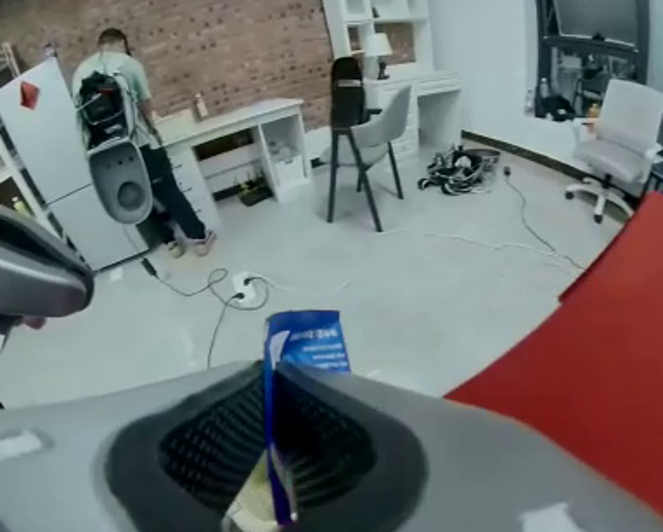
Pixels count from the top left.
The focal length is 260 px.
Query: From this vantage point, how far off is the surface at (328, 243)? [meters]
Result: 1.564m
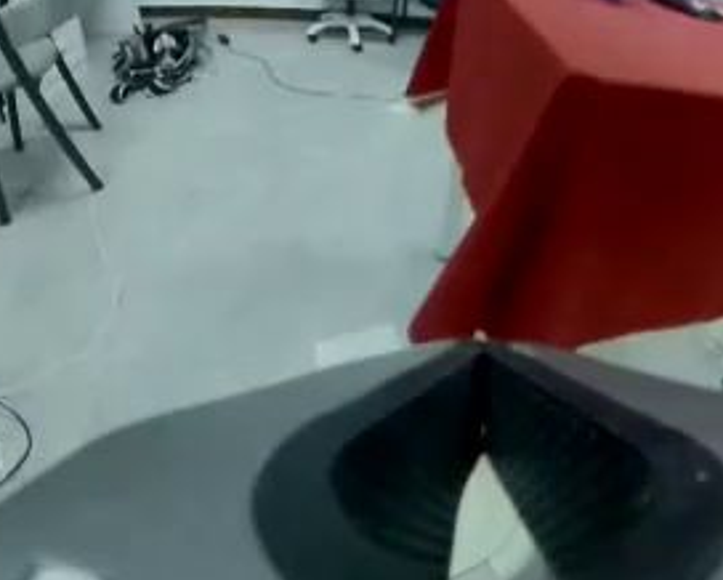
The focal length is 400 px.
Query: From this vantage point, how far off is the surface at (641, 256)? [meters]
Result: 0.286m
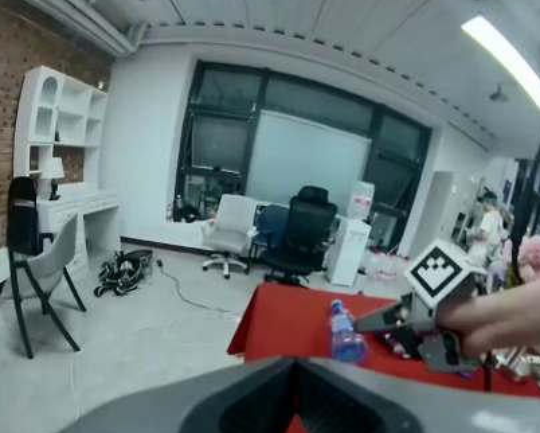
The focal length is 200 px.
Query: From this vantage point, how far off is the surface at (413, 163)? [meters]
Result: 2.798m
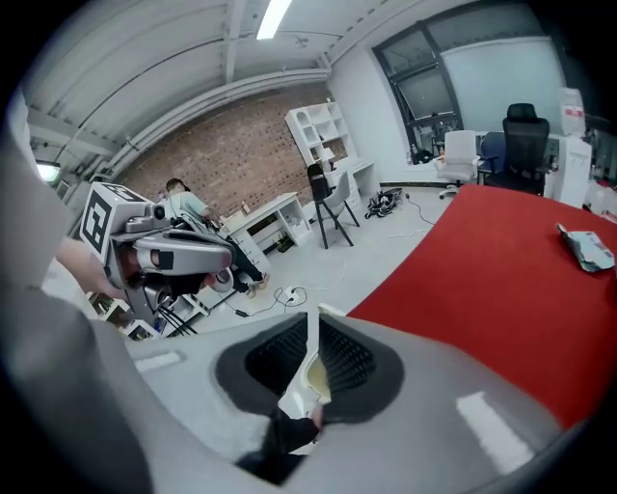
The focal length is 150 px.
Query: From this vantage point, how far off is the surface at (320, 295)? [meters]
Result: 1.267m
